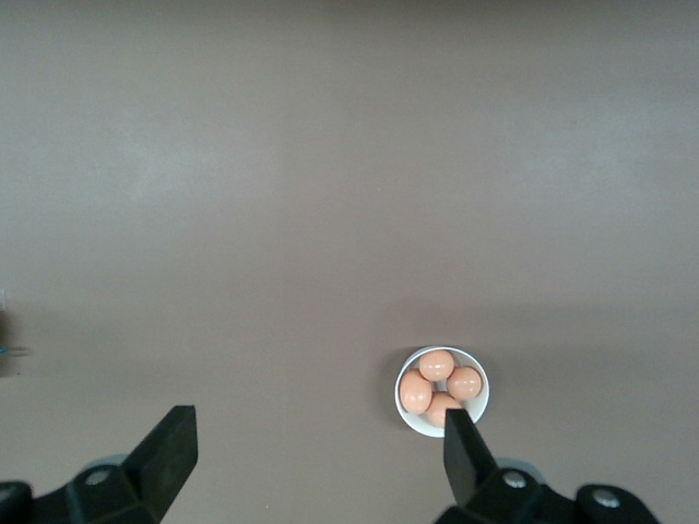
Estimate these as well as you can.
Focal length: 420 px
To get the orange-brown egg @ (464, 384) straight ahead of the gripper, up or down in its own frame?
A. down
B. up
A
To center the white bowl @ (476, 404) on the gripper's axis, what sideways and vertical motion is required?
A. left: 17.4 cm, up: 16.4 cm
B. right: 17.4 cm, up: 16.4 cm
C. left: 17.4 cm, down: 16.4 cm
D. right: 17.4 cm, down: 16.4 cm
D
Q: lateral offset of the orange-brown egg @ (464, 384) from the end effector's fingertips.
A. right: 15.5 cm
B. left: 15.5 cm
A
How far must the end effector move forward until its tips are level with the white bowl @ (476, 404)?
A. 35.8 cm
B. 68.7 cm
A
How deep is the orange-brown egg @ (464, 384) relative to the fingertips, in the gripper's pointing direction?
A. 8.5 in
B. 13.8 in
B
